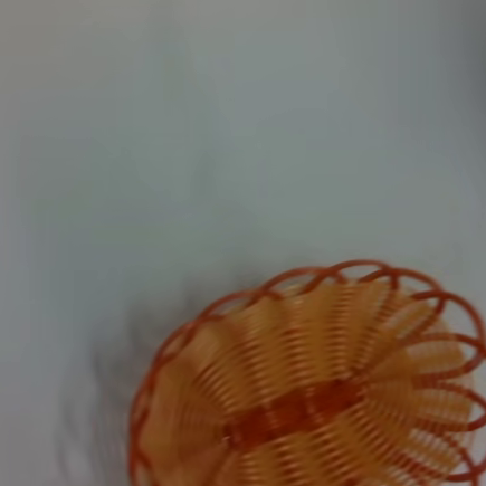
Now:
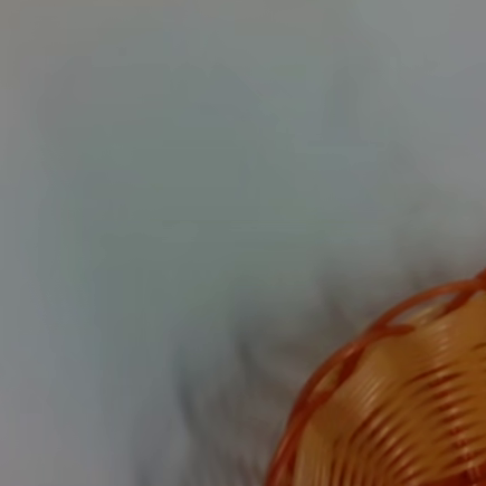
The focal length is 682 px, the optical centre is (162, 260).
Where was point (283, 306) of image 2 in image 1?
[158, 302]
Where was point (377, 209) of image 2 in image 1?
[219, 241]
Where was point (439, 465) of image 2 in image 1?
[246, 400]
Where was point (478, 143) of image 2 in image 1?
[284, 201]
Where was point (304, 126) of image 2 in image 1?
[175, 187]
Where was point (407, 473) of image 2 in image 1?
[225, 404]
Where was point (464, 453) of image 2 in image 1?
[262, 393]
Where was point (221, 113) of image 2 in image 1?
[122, 176]
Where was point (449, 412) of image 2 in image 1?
[254, 368]
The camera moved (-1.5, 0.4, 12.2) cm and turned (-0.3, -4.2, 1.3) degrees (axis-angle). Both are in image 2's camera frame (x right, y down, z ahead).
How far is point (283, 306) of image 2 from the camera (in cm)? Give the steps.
Same point in image 1: (158, 302)
Lens distortion: small
Corrected for the turn = (158, 302) rotated by (0.3, 4.2, -1.3) degrees = (209, 298)
Disparity in x = 209 - 283 = -74 px
Pixels from centre = 209 - 162 = 47 px
Depth = (focal length · move right - pixels from centre · move ahead) / disparity = (682 · (-1.5) - 47 · 12.2) / (-74) = (-1023 - 573.4) / (-74) = -1596.4 / (-74) = 21.6 cm
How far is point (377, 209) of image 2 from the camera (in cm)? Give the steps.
Same point in image 1: (219, 241)
Lens distortion: small
Corrected for the turn = (219, 241) rotated by (0.3, 4.2, -1.3) degrees = (269, 235)
Disparity in x = 269 - 377 = -108 px
Pixels from centre = 269 - 162 = 107 px
Depth = (focal length · move right - pixels from centre · move ahead) / disparity = (682 · (-1.5) - 107 · 12.2) / (-108) = (-1023 - 1305.4) / (-108) = -2328.4 / (-108) = 21.6 cm
